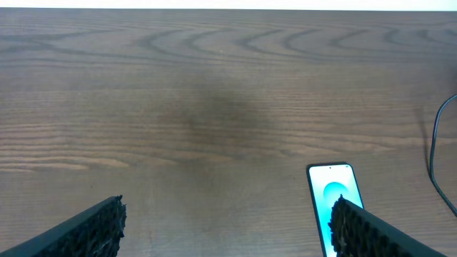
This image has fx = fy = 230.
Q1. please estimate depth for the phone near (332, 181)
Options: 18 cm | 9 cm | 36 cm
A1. 36 cm

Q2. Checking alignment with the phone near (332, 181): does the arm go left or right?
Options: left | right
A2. right

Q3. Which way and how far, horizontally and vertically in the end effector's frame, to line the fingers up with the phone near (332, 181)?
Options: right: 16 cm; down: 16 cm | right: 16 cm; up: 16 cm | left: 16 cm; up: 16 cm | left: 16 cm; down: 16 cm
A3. right: 16 cm; down: 16 cm

